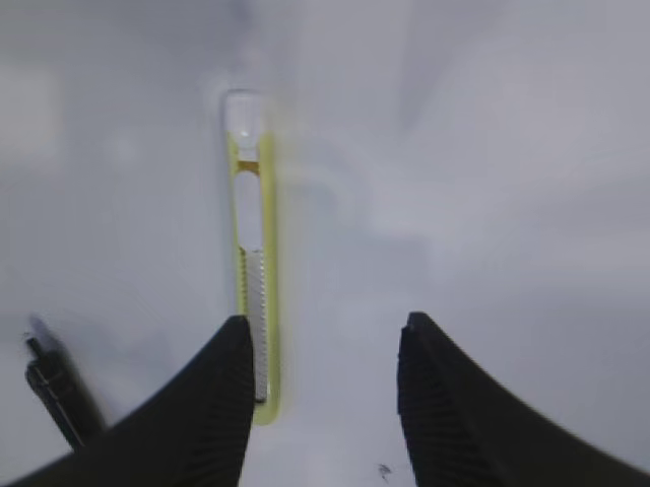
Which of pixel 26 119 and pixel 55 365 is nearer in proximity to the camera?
pixel 26 119

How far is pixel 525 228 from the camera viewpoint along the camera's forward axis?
17.4 centimetres

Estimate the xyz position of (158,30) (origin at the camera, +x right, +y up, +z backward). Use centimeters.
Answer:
(-5.5, 6.3, -16.5)

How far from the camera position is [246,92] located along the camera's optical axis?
168 millimetres

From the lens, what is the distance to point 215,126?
0.565 ft

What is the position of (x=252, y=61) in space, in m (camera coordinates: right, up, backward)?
(-0.025, 0.054, -0.165)

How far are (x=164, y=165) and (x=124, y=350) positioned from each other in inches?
3.11

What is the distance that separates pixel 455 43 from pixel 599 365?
12.9 cm

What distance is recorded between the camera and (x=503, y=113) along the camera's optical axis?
0.16m

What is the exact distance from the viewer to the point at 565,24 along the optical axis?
15.4 cm

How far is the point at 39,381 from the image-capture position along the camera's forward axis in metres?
0.20

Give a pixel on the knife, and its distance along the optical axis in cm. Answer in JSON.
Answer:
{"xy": [254, 254], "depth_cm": 17.6}

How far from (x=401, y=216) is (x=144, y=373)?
0.401ft

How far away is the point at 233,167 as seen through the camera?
0.17m

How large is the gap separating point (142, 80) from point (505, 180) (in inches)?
5.02

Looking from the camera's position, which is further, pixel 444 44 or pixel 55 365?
pixel 55 365

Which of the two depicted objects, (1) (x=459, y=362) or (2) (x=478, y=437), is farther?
(1) (x=459, y=362)

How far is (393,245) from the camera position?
0.18m
